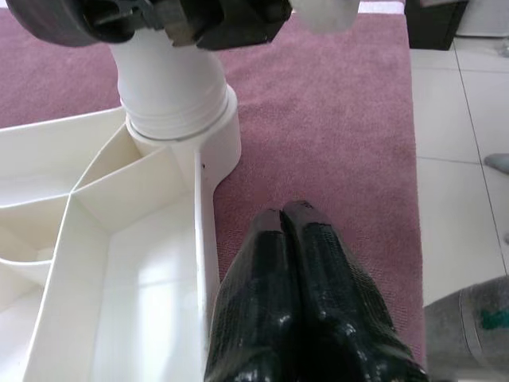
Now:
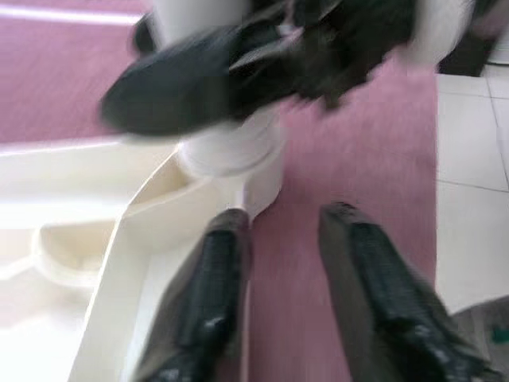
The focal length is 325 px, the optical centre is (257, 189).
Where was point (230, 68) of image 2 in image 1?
moved
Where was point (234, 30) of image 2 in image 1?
moved
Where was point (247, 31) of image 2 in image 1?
moved
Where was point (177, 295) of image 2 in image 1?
on the gripper
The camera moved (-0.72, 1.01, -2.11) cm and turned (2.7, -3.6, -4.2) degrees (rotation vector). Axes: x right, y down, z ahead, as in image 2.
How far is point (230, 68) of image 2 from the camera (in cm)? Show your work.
In image 1: it moved, so can't triangulate
Depth: about 9.0 cm
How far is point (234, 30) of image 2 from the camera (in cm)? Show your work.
In image 1: it moved, so can't triangulate
Depth: about 9.1 cm
